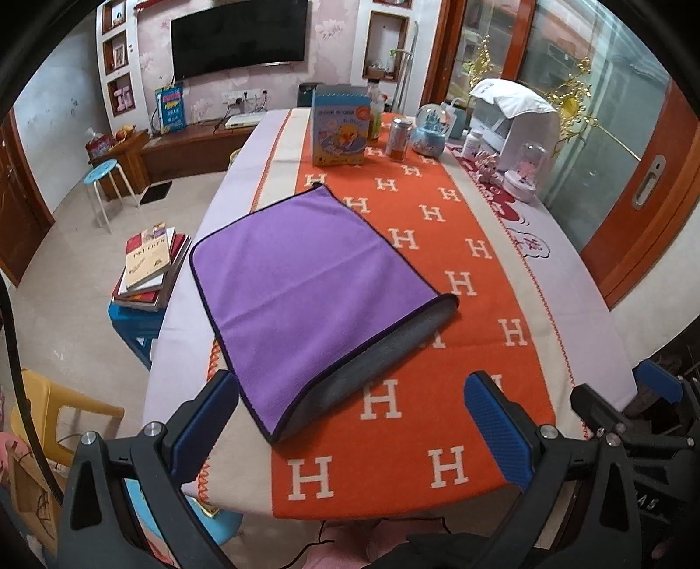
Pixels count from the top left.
If I'm looking through this camera, how far away is point <359, 218>? Answer in metres. No need to be exact. Answer in JSON.

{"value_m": 0.45}

If I'm looking through this camera, how far away is point <299, 350>? Answer in metres. No need to be exact. Answer in JSON.

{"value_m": 0.30}

If I'm looking through this camera, how far away is point <562, 292>? Answer in metres. No need to be exact. Answer in JSON.

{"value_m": 0.42}

If I'm looking through this camera, how far away is point <404, 213>? Answer in metres. No need to be exact. Answer in JSON.

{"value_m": 0.48}

If I'm looking through this camera, how far away is point <451, 361>? Answer in metres. No need to be exact. Answer in JSON.

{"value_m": 0.32}

If I'm looking through this camera, how far away is point <327, 311>? Answer in metres. No need to be exact. Answer in JSON.

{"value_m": 0.34}

Distance of point <192, 122> from the lens? Answer in metres. No need to be exact. Answer in JSON.

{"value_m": 1.72}

Point <562, 292> is how far from point <451, 361>? Answer in metres. No need to be exact. Answer in JSON.

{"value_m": 0.33}

